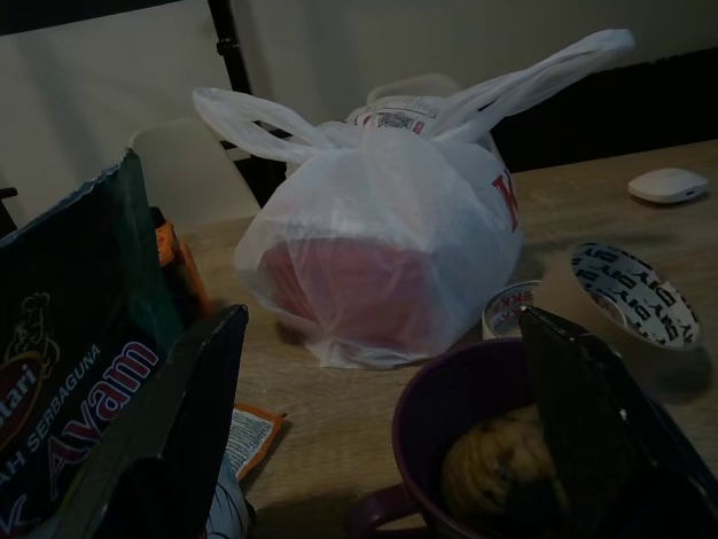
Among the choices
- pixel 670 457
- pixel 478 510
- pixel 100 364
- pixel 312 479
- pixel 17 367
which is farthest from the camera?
pixel 312 479

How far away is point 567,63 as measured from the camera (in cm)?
31.3

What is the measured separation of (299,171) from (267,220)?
4.7 cm

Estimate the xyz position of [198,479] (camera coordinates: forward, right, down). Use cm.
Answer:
(7.5, -2.6, 3.4)

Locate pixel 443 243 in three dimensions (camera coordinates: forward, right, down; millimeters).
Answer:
(274, 49, -15)

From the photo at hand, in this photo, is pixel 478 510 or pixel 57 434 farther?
pixel 478 510

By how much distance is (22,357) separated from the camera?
11.3cm

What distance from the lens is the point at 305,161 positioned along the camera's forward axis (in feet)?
1.113

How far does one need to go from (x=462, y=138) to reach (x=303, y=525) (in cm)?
26.3

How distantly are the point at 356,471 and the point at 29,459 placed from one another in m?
0.162

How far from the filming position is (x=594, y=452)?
0.075m

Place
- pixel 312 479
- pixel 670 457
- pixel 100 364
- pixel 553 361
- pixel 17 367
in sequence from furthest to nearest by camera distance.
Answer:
pixel 312 479 > pixel 100 364 > pixel 17 367 > pixel 553 361 > pixel 670 457

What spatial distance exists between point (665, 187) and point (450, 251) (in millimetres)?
288

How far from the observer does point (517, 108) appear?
1.111ft

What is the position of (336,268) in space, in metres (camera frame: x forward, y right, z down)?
(0.286, -0.014, -0.001)

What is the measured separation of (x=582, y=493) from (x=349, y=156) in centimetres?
27.7

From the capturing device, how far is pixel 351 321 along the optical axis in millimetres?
299

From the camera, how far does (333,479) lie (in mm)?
242

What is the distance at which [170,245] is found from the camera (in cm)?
32.7

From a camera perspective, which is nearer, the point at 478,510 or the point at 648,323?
the point at 478,510

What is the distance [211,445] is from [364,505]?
10.5cm

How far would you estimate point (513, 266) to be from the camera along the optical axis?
0.319 metres

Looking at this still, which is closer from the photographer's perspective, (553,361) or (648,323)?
(553,361)
